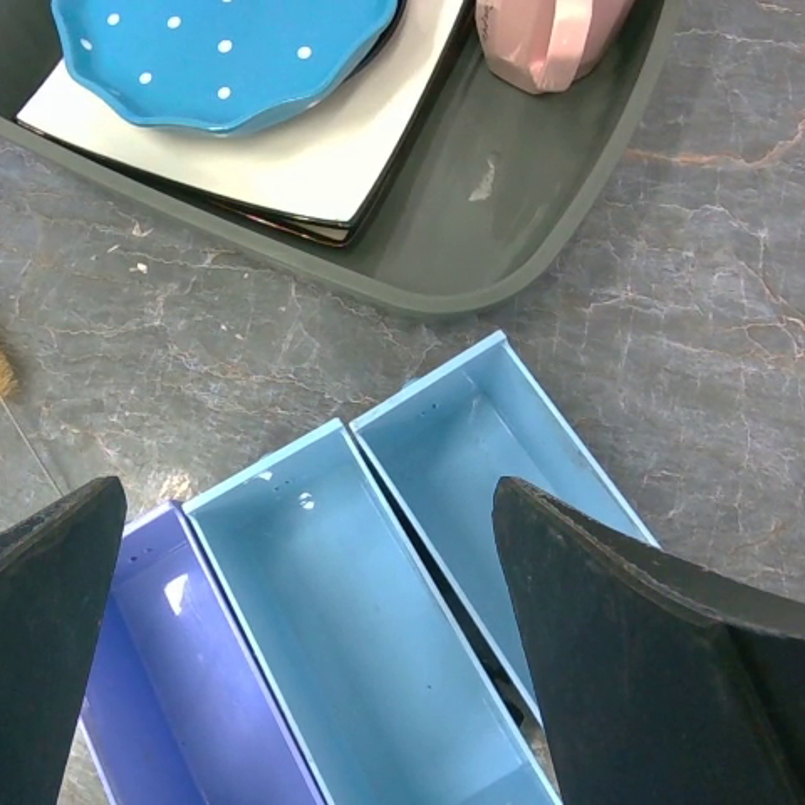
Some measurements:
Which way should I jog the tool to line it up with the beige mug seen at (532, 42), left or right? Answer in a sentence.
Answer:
Horizontally, the beige mug seen at (532, 42) is offset from the gripper to the right.
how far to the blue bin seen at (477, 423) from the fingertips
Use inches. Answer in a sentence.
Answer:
The blue bin seen at (477, 423) is located 7.8 inches from the end effector's fingertips.
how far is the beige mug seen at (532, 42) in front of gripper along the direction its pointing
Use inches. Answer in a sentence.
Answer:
For the fingertips to be even with the beige mug seen at (532, 42), the arm must advance 10.5 inches.
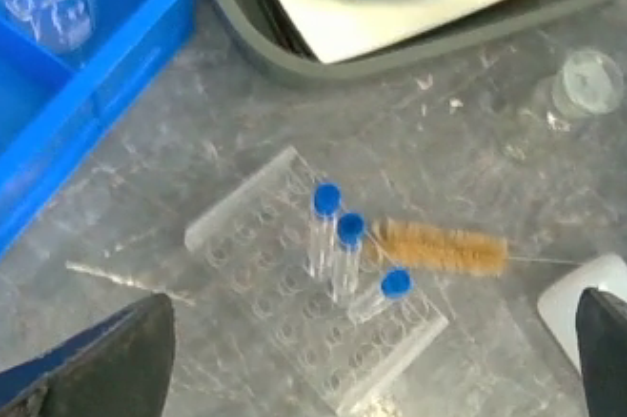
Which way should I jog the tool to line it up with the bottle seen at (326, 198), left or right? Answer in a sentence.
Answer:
Horizontally, the bottle seen at (326, 198) is offset from the gripper to the left.
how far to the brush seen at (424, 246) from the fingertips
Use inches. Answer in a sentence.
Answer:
The brush seen at (424, 246) is located 11.4 inches from the end effector's fingertips.
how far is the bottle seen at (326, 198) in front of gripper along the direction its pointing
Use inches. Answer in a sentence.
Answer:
For the fingertips to be even with the bottle seen at (326, 198), the arm must advance 6.0 inches.
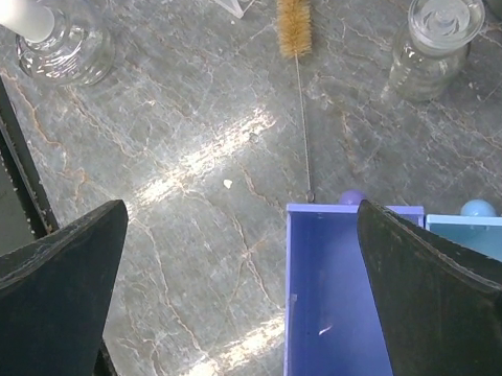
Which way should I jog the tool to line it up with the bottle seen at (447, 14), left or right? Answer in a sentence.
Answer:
Horizontally, the bottle seen at (447, 14) is offset from the gripper to the right.
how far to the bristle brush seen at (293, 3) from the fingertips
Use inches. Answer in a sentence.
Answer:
The bristle brush seen at (293, 3) is located 8.6 inches from the end effector's fingertips.
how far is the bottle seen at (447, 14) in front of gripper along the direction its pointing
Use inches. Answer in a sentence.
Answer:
For the fingertips to be even with the bottle seen at (447, 14), the arm must advance 4.7 inches.
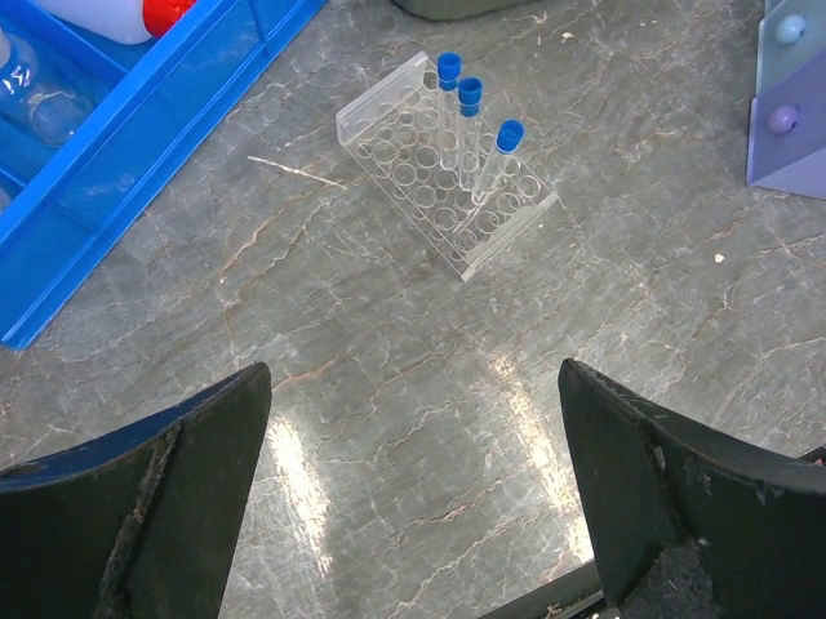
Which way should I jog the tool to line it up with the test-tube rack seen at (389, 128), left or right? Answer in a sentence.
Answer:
Horizontally, the test-tube rack seen at (389, 128) is offset from the gripper to the left.
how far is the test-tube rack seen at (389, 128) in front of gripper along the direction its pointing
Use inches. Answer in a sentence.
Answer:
For the fingertips to be even with the test-tube rack seen at (389, 128), the arm must advance 9.1 inches.
